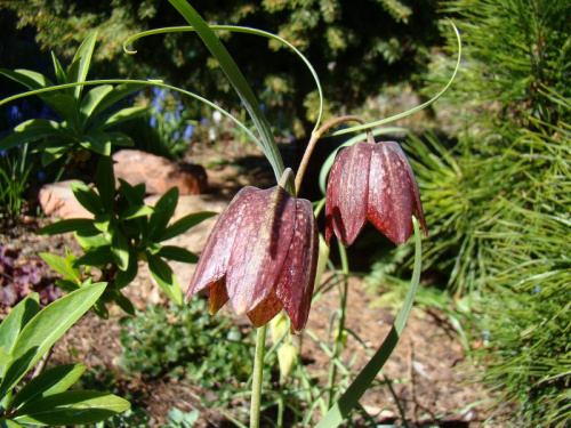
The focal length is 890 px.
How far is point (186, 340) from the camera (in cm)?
43.2
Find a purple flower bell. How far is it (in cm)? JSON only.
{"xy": [260, 257], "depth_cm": 25.1}
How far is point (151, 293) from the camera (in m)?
0.50
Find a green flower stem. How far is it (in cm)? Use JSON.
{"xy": [340, 324], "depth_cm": 36.4}
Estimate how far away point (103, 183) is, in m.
0.34
